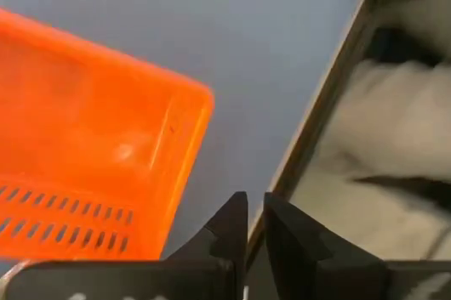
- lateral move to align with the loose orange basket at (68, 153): Left by 12.7 cm
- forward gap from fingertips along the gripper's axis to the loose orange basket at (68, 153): 8.8 cm
